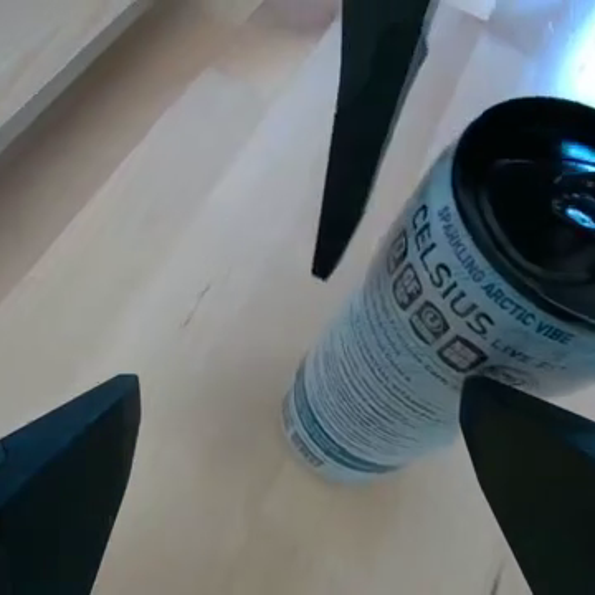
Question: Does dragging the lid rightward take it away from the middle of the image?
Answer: yes

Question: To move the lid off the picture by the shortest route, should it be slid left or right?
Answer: right

